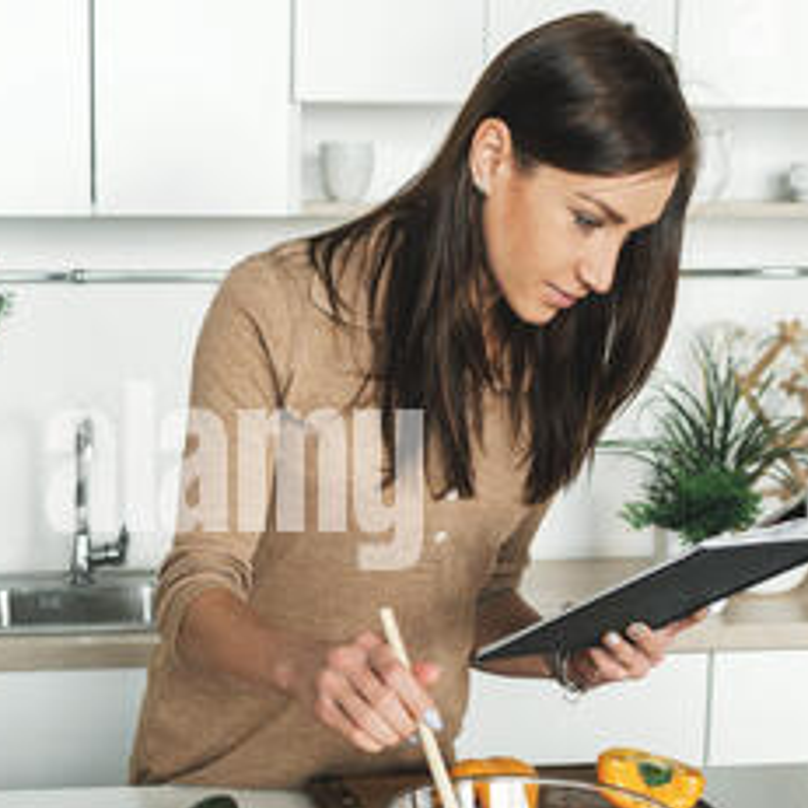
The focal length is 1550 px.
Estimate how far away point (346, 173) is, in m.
2.744
